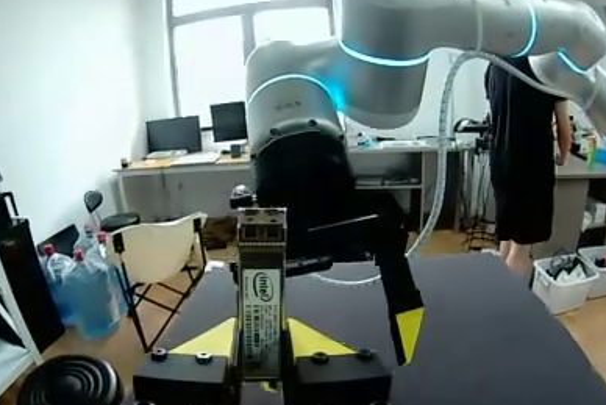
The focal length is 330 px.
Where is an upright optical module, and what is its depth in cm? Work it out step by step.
Location: (263, 268)
Edges: (237, 293), (282, 294)
Apparent size = sqrt((282 - 237)^2 + (294 - 293)^2) = 45 px
Actual size: about 1.6 cm
Distance from the camera = focal length * actual size / apparent size = 330 * 1.6 / 45 = 11.7 cm
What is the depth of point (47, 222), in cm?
199.6
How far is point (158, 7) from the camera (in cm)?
301.5
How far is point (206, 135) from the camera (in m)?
3.341
